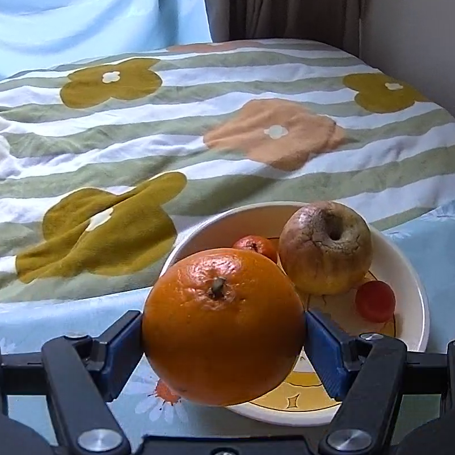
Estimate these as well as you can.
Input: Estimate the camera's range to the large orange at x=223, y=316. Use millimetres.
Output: 125 mm
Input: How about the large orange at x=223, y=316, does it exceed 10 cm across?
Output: no
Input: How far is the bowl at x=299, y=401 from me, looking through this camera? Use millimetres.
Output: 260 mm
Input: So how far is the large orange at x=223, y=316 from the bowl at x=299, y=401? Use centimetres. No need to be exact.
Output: 17 cm
